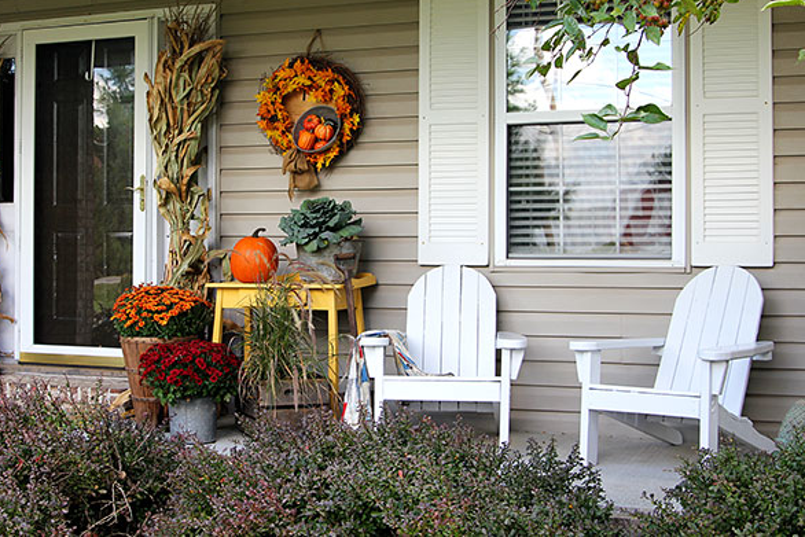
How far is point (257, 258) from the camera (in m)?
4.51
